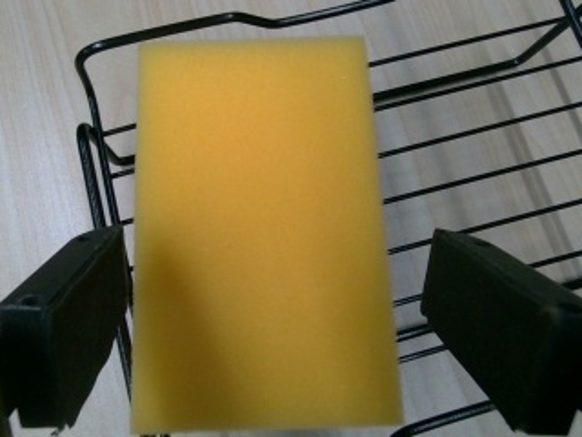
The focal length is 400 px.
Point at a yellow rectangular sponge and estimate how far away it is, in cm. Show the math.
Position in the image: (264, 332)
Edges: (137, 238), (382, 230)
Span in the image = √((382 − 137)² + (238 − 230)²) = 245 px
Actual span ≈ 6.6 cm
Depth = focal length × actual span / span in the image = 400 × 6.6 / 245 = 10.8 cm
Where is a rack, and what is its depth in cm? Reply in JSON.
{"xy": [575, 264], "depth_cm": 17.5}
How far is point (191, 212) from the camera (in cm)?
10.8
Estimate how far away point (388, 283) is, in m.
0.104
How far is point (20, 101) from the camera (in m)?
0.190
